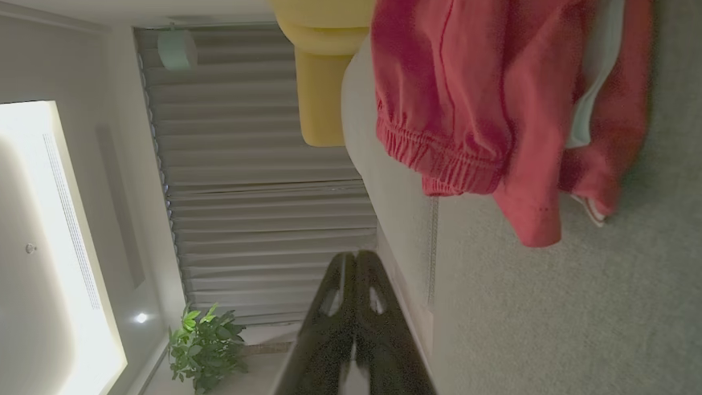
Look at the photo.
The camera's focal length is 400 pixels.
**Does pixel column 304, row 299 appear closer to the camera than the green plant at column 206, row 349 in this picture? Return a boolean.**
false

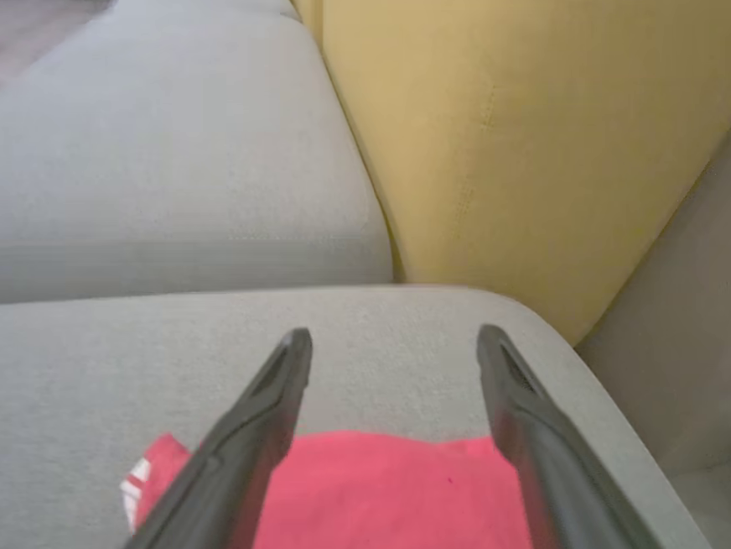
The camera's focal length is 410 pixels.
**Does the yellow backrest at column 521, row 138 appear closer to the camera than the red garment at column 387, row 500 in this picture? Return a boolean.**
false

